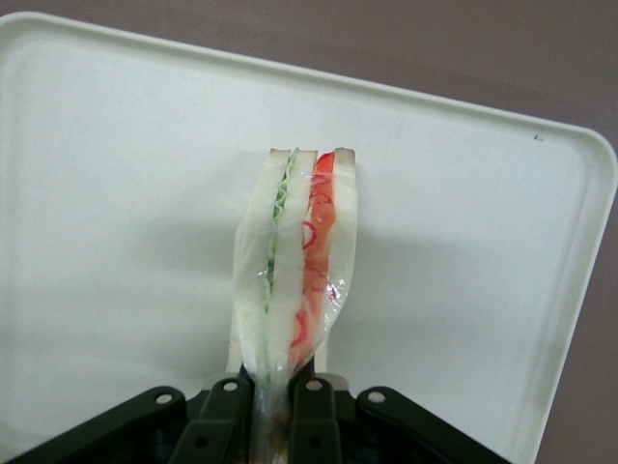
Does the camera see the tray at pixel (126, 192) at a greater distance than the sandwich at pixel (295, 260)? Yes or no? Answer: Yes
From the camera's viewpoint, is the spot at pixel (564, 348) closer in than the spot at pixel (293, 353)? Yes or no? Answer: No
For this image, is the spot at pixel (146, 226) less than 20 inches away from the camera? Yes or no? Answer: Yes
